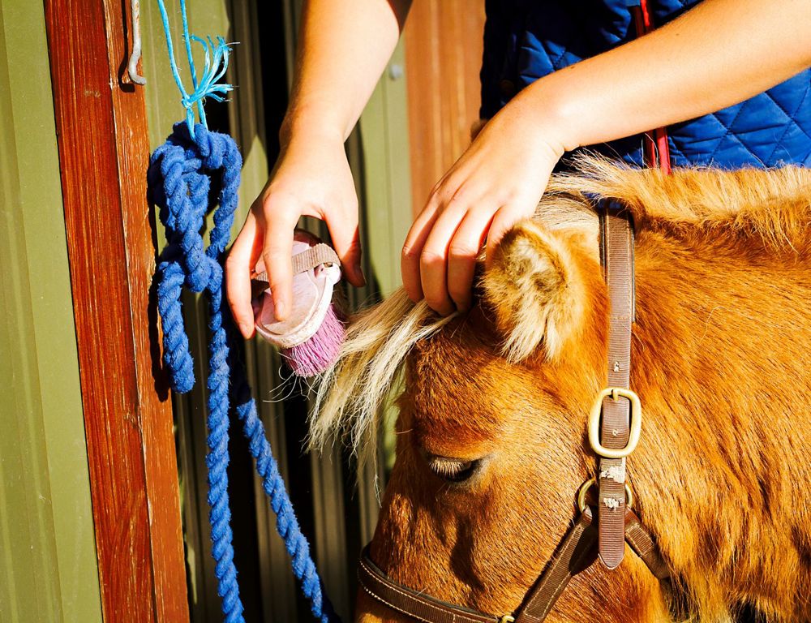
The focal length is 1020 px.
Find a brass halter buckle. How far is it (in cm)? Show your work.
Location: (597, 423)
Edge pixels: (608, 457), (621, 388)
Size in the image = √((621 - 608)² + (457 - 388)²) = 70 px
True size ≈ 4.6 cm
Distance = focal length · true size / size in the image = 1020 · 4.6 / 70 = 67.0 cm
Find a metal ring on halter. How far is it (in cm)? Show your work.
Location: (590, 484)
Edge pixels: (577, 493), (632, 496)
Size in the image = √((632 - 577)² + (496 - 493)²) = 55 px
True size ≈ 3.6 cm
Distance = focal length · true size / size in the image = 1020 · 3.6 / 55 = 66.8 cm
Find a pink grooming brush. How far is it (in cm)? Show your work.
Location: (308, 309)
Edge pixels: (302, 375), (308, 233)
Size in the image = √((308 - 302)² + (375 - 233)²) = 142 px
True size ≈ 10.0 cm
Distance = focal length · true size / size in the image = 1020 · 10.0 / 142 = 71.8 cm
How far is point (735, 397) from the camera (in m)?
0.659
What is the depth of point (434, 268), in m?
0.658
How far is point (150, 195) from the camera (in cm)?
68.4
